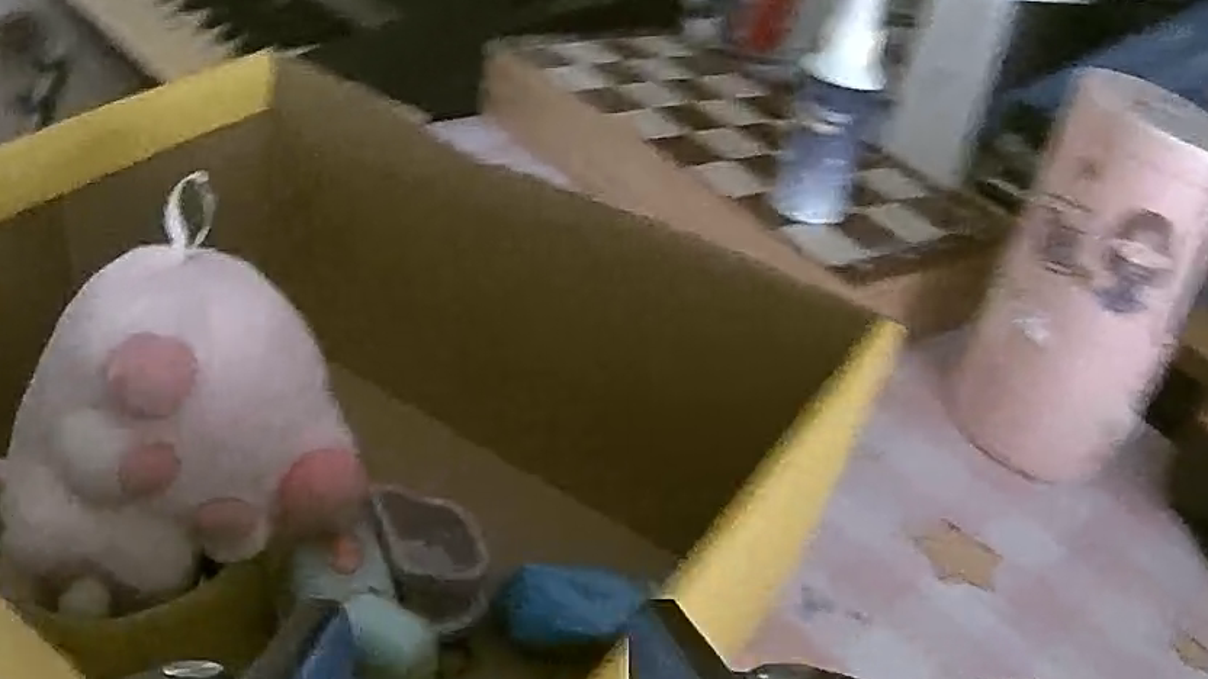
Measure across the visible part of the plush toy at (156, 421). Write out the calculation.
Actual size: about 8.6 cm
Edge pixels: (121, 256), (191, 580)
Apparent size = sqrt((191 - 121)^2 + (580 - 256)^2) = 331 px
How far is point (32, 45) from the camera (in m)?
2.47
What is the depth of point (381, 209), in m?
0.38
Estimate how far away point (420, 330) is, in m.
0.39
